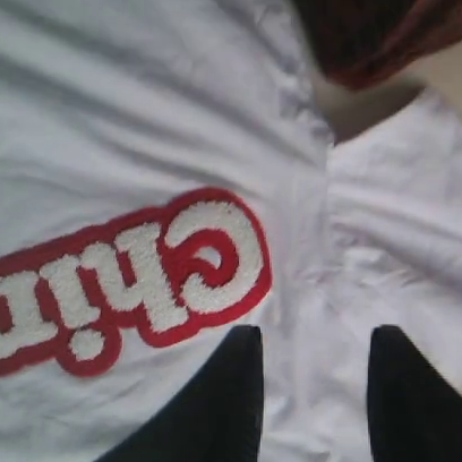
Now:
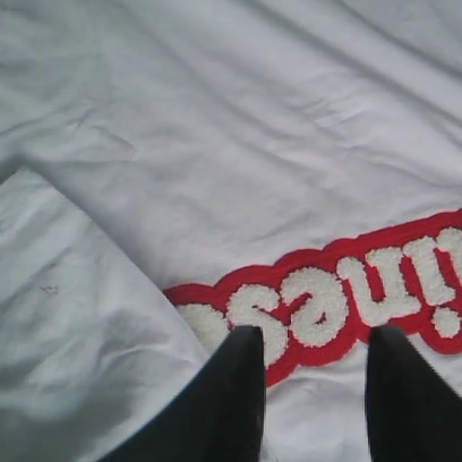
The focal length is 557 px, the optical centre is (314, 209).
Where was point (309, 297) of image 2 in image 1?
out of view
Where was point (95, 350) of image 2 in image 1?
out of view
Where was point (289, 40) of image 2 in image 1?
out of view
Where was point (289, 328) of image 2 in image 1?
out of view
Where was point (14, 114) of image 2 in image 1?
out of view
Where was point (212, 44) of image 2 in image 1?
out of view
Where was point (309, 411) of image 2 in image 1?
out of view
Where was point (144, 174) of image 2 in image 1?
out of view
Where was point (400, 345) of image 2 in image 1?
on the gripper
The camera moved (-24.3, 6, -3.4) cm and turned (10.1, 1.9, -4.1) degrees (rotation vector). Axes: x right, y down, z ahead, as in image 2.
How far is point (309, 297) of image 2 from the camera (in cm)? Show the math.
Same point in image 1: out of view, so can't triangulate
Depth ~ 32.0 cm
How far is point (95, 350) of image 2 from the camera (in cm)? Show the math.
Same point in image 1: out of view, so can't triangulate
Depth ~ 27.5 cm
